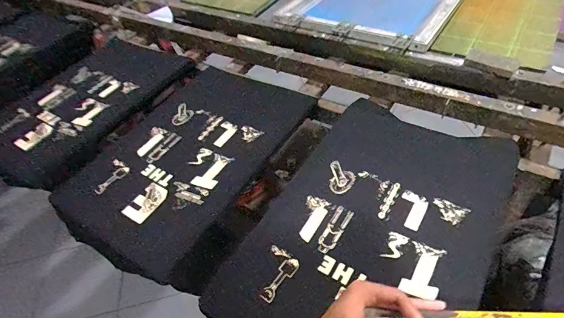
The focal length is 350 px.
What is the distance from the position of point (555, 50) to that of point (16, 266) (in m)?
2.290

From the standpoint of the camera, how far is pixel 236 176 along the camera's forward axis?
0.793 meters

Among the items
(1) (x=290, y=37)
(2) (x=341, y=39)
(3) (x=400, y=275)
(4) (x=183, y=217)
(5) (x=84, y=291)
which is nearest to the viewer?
(3) (x=400, y=275)

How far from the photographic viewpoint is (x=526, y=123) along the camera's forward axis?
0.766 metres

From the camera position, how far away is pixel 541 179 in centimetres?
75.9

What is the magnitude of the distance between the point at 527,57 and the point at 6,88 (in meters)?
1.652

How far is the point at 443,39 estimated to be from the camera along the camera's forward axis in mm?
1062

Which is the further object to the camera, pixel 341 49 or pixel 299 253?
pixel 341 49

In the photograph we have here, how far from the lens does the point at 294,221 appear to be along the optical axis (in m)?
0.701

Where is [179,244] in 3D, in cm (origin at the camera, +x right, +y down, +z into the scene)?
(-21.5, 18.0, 73.1)

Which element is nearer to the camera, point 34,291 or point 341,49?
point 341,49

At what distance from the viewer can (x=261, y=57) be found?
44.54 inches

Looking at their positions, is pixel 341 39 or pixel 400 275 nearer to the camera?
pixel 400 275

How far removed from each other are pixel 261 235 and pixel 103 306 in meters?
1.256

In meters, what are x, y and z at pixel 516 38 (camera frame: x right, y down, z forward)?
(0.688, -0.353, 1.021)

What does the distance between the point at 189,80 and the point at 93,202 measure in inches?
22.50

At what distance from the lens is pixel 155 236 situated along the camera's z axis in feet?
2.407

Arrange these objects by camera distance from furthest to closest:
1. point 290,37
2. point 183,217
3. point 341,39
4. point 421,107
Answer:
point 290,37 → point 341,39 → point 421,107 → point 183,217

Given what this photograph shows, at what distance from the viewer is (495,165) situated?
792 mm

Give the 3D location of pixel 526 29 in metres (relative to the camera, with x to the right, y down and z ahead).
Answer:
(0.735, -0.390, 1.047)

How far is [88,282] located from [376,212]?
4.958 feet

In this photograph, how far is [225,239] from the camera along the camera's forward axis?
72.9 cm

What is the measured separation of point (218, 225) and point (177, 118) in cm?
36.0
